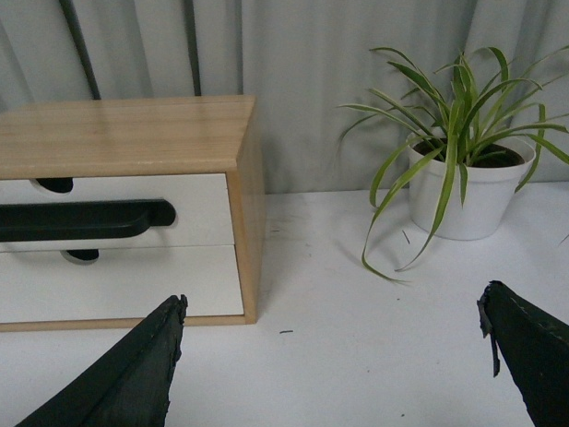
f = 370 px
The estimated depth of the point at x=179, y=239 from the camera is 14.5 inches.
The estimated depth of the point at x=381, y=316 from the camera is 17.4 inches.
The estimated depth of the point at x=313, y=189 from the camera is 28.7 inches.
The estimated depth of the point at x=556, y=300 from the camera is 17.9 inches.
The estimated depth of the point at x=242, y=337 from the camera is 16.6 inches.
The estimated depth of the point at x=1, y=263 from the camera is 15.2 inches.
